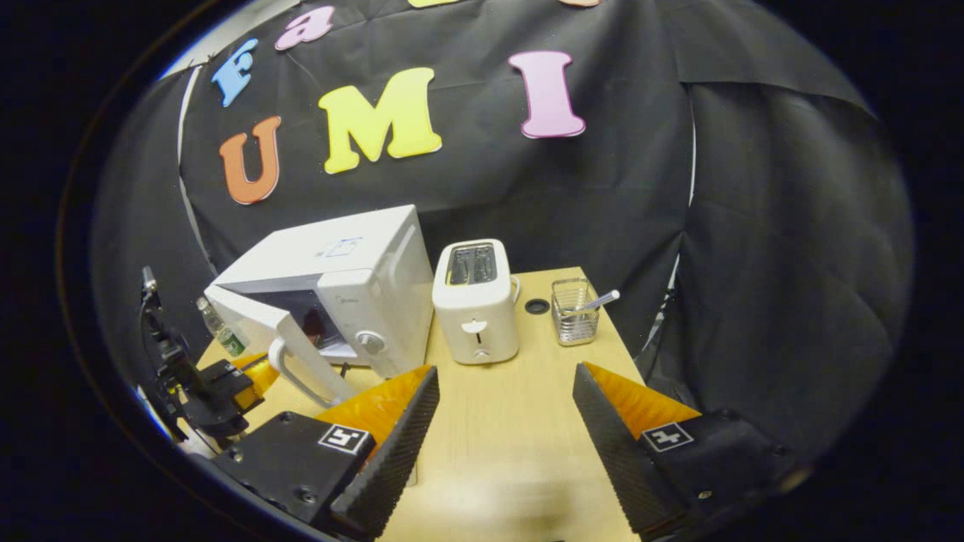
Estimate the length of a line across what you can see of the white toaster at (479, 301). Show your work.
Actual size ~ 12.2 cm
Opposite edges: (433, 301), (515, 301)
Apparent size = 515 - 433 = 82 px
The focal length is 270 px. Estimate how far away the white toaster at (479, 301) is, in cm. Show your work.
Depth = focal length * actual size / apparent size = 270 * 12.2 / 82 = 40.2 cm
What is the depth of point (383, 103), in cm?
57.8
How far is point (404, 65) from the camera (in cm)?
52.9
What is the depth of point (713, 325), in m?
0.63
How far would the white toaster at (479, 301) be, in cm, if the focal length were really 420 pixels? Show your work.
Depth = focal length * actual size / apparent size = 420 * 12.2 / 82 = 62.5 cm
